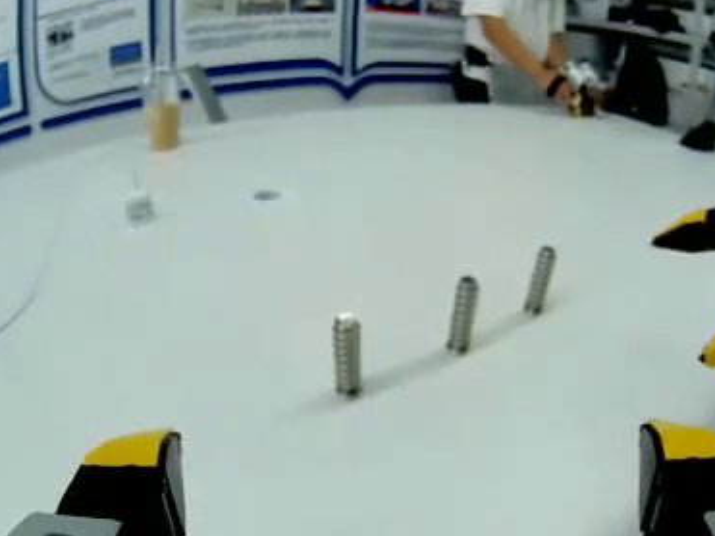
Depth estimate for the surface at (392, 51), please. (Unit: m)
That's 2.235 m.
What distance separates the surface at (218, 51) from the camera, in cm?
Maybe 183.8 cm.
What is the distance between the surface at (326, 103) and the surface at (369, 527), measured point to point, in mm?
2365 mm
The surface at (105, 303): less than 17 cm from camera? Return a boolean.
False
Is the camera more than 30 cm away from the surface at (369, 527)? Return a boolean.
False
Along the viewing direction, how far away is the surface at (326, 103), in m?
The camera is 2.262 m from the surface at (326, 103).
